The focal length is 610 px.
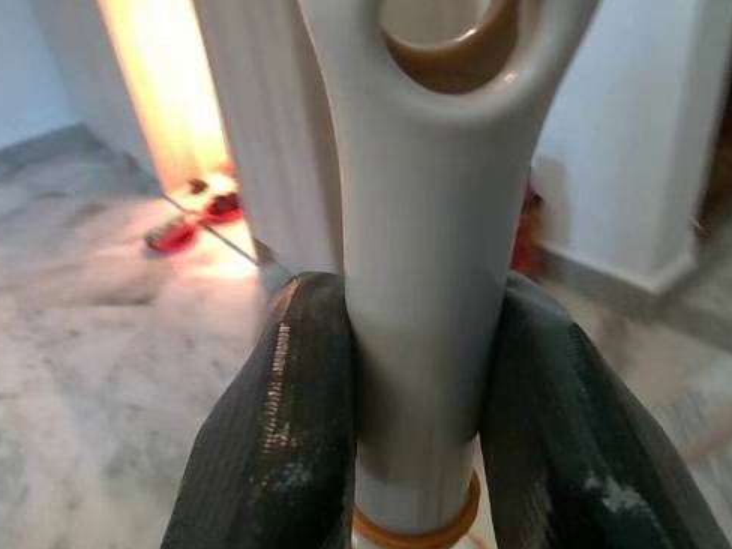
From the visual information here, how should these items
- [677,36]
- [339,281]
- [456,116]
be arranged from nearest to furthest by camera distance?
[456,116], [339,281], [677,36]

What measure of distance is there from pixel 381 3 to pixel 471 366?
46mm

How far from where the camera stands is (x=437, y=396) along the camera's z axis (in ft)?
0.267

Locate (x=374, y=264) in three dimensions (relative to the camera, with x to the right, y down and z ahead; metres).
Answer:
(0.001, -0.001, 0.072)

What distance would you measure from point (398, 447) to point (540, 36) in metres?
0.058

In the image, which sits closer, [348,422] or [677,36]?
[348,422]

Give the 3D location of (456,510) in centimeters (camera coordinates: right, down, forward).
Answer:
(1.5, 3.9, 10.1)

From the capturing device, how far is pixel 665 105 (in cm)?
96.2

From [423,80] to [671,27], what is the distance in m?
1.023

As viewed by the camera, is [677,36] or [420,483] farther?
[677,36]

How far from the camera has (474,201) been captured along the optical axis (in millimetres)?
65

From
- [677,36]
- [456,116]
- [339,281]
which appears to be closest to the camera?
[456,116]

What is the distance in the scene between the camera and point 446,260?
0.069 meters

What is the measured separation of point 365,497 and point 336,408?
0.039 metres

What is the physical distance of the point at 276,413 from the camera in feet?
0.206

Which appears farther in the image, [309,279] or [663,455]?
[309,279]

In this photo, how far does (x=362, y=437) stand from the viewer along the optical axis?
0.294 feet

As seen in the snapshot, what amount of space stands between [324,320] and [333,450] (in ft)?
0.062

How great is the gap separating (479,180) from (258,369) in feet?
0.106

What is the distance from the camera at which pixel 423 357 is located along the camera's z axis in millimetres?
77

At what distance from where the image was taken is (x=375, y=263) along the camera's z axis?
7.1cm

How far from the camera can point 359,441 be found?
0.297 feet

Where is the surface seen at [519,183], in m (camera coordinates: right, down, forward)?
(0.017, -0.010, 0.068)
